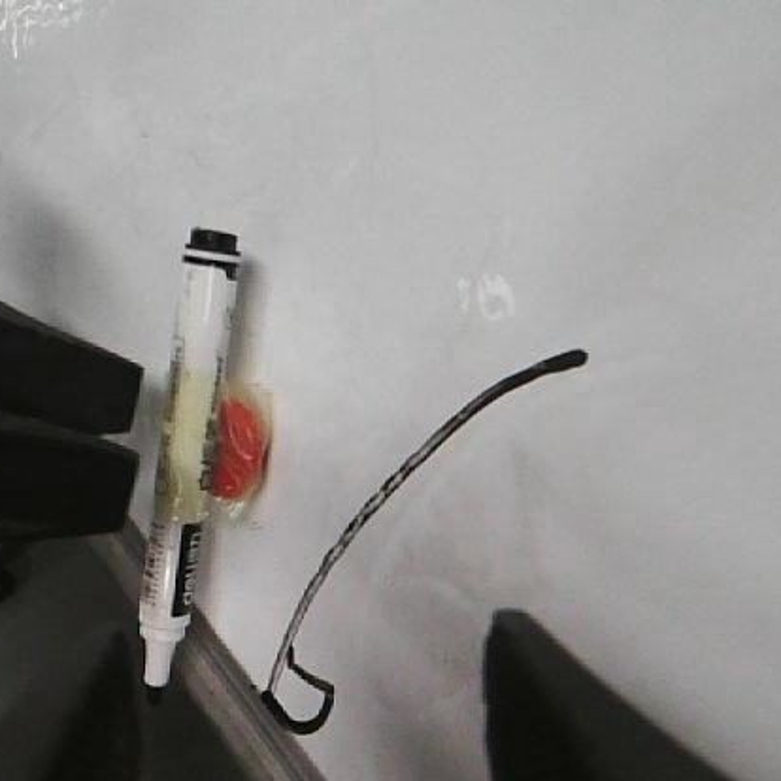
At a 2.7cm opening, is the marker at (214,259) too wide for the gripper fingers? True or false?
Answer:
false
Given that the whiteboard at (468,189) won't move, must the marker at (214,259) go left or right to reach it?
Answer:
right
